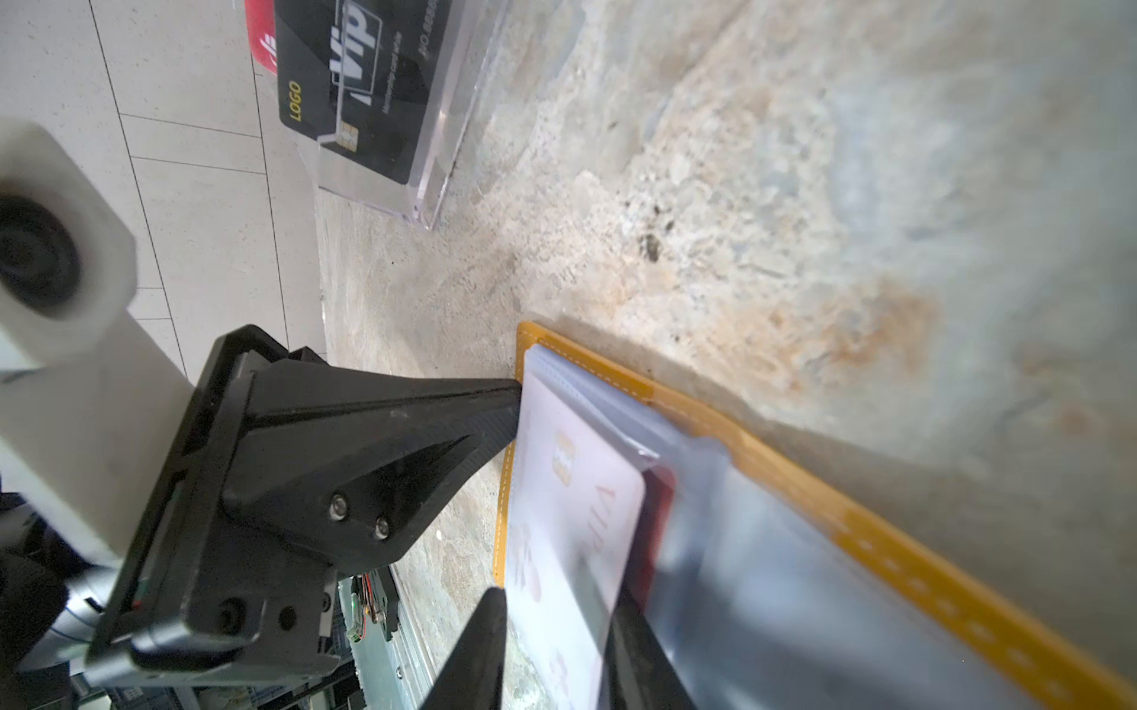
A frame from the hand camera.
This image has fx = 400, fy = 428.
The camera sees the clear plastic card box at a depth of 6.1 inches.
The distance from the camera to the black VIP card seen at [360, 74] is 5.9 inches.
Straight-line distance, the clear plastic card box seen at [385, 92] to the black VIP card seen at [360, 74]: 0.4 inches.
